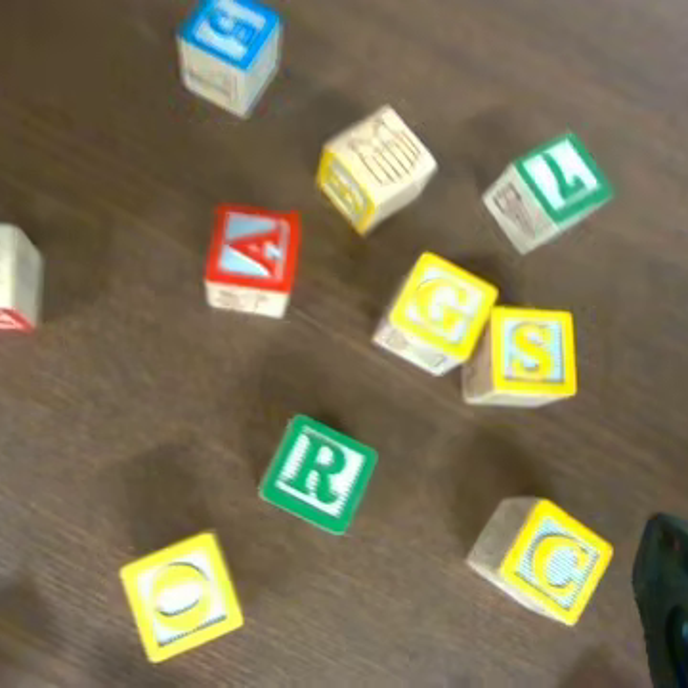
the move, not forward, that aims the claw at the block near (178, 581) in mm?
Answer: left 34mm, down 79mm
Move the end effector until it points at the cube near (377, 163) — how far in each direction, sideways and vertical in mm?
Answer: right 33mm, up 31mm
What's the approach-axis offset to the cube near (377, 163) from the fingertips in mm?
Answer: 167mm
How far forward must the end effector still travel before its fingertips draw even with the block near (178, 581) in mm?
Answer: 70mm
